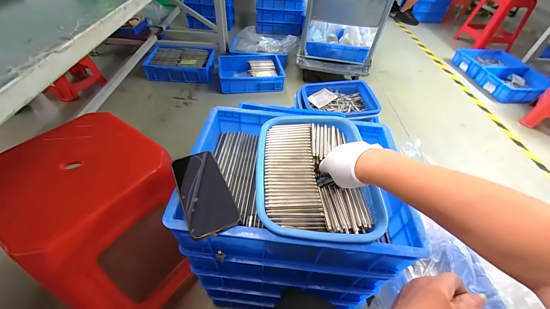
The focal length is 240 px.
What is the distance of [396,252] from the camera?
355 millimetres

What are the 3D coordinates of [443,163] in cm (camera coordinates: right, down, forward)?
(87.8, 4.5, 126.1)

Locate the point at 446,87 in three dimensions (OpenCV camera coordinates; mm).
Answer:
(1120, -441, 1587)

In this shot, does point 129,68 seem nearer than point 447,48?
Yes

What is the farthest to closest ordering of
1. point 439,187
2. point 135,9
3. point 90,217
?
1. point 90,217
2. point 135,9
3. point 439,187

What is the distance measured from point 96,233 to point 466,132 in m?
1.663

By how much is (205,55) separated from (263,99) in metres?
0.523

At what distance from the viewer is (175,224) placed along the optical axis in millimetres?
366

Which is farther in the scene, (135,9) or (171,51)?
(171,51)

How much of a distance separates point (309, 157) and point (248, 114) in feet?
0.598

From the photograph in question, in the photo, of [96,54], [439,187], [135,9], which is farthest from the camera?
[96,54]

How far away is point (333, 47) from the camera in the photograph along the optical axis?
1.478 m

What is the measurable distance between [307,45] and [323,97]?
0.560 m

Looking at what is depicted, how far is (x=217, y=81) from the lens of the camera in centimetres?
155.0

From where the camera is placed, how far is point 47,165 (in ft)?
1.544

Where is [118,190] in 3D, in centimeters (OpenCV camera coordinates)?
(-29.5, 6.8, 45.7)

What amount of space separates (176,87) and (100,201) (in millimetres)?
1262

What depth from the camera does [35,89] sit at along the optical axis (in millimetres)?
218

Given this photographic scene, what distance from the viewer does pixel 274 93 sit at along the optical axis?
1.518 m

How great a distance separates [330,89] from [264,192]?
845 millimetres

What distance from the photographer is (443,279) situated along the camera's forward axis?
0.307m

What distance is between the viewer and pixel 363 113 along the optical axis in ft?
3.290

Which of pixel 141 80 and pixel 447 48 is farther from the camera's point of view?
pixel 447 48
